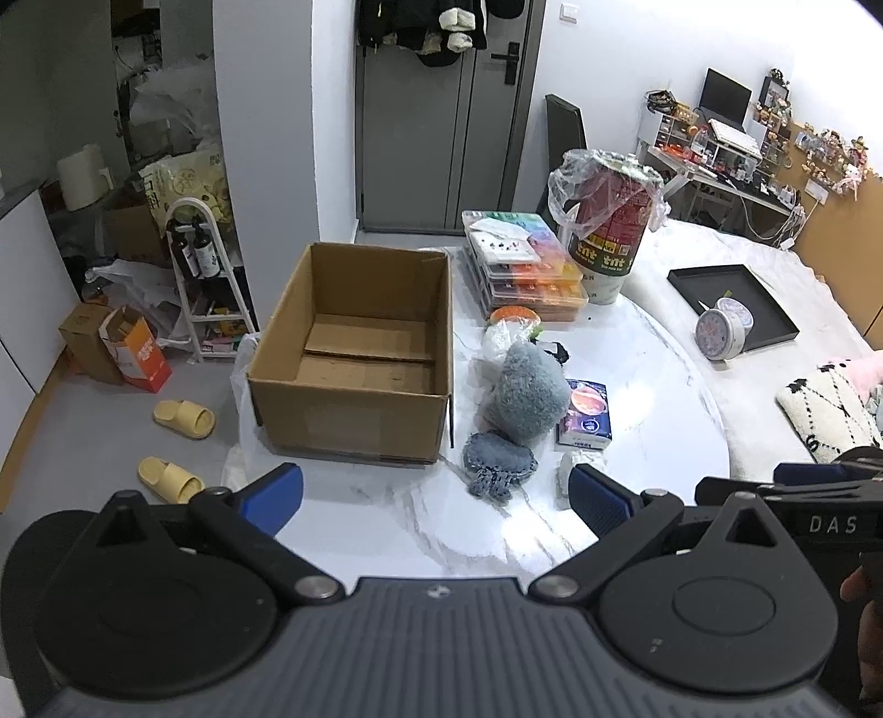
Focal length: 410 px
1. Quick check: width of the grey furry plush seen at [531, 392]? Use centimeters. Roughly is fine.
Best guess: 7 cm.
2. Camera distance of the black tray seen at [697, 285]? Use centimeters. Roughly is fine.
About 111 cm.
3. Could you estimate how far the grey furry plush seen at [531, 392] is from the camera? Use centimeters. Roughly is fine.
Approximately 34 cm.
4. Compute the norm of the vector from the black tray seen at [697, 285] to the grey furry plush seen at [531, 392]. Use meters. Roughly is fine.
Roughly 1.12 m.
